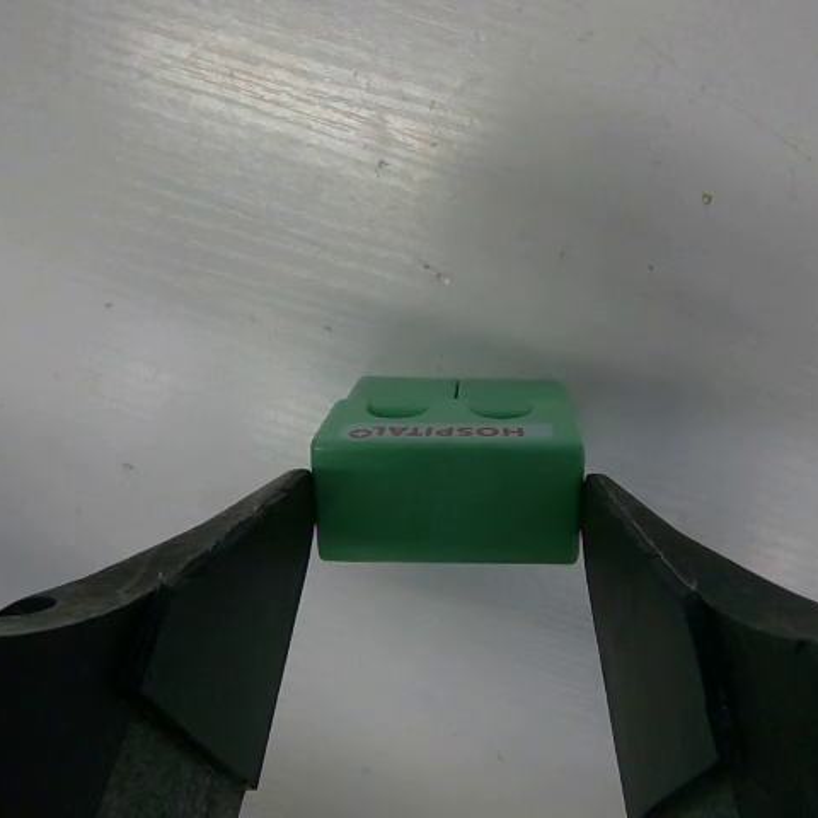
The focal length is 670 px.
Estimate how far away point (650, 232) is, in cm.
18.5
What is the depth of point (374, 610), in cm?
22.6
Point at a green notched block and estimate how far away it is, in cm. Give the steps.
Position in the image: (440, 469)
Opposite edges: (314, 470), (583, 470)
Span in pixels = 583 − 314 = 269 px
Physical span ≈ 5.8 cm
Distance = focal length × physical span / span in pixels = 670 × 5.8 / 269 = 14.4 cm
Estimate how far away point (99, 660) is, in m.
0.07
